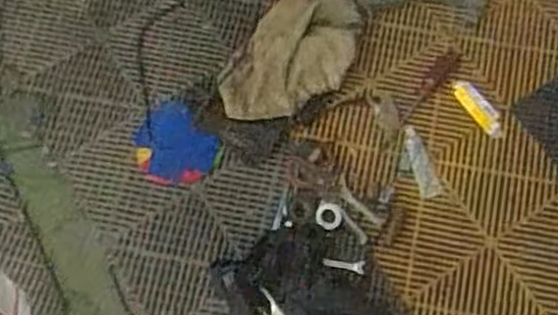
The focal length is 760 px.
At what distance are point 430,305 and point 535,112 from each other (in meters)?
0.436

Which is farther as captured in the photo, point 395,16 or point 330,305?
point 395,16

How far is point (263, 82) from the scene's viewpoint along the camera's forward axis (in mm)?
1466

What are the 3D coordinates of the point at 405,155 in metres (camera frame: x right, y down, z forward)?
(0.242, -0.004, 1.426)

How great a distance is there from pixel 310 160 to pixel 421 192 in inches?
8.58

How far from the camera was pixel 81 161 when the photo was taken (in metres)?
1.511

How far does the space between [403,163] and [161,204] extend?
0.465 meters

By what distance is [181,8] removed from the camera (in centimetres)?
160.1

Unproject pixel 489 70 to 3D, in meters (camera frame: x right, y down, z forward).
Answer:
(0.424, -0.175, 1.488)

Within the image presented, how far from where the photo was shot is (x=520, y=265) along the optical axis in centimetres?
136.2

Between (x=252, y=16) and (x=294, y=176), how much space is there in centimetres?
37.1

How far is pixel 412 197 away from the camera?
1.404m

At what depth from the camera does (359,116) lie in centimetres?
145.4

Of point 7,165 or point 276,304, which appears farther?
point 7,165

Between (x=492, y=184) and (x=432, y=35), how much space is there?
332 millimetres

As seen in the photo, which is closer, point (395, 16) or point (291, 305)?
point (291, 305)

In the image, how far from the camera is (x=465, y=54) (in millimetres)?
1508

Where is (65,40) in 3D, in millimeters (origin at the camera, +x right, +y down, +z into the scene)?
(-432, -239, 1583)

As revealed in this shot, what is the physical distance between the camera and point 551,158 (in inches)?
55.86

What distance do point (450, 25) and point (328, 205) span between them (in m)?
0.458

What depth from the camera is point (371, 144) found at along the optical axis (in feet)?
4.718
